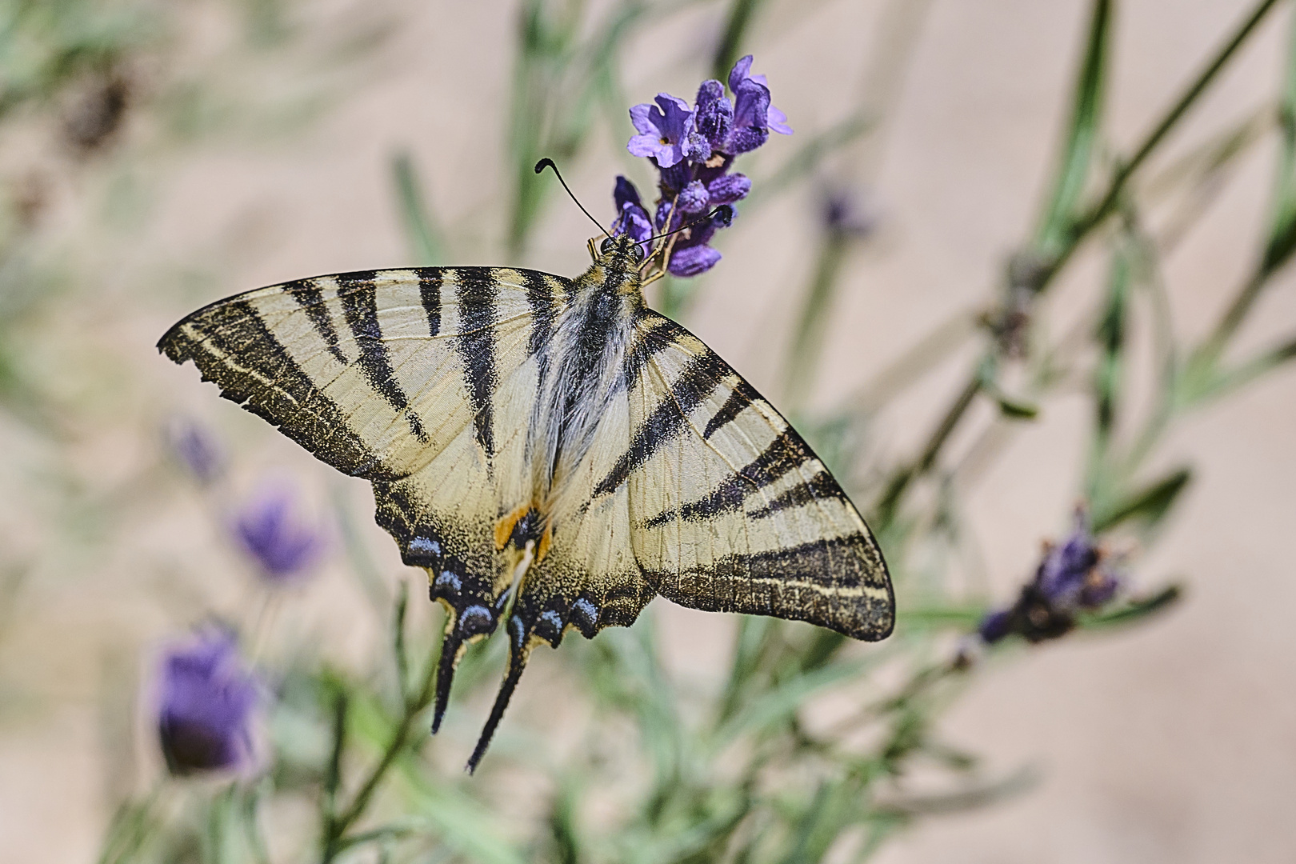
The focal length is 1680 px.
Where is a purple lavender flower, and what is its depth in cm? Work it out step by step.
Pixel: (698, 162)
Edge pixels: (664, 263), (750, 56)
Span in the image = √((750 - 664)² + (263 - 56)²) = 224 px
True span ≈ 1.9 cm
Distance from the camera = focal length × true span / span in the image = 1680 × 1.9 / 224 = 14.2 cm
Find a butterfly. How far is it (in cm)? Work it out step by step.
Pixel: (547, 449)
Edge pixels: (194, 314), (890, 588)
Span in the image = √((890 - 194)² + (588 - 314)²) = 748 px
True span ≈ 6.9 cm
Distance from the camera = focal length × true span / span in the image = 1680 × 6.9 / 748 = 15.5 cm
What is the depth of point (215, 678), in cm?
18.3
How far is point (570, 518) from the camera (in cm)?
15.9
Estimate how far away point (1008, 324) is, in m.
0.16
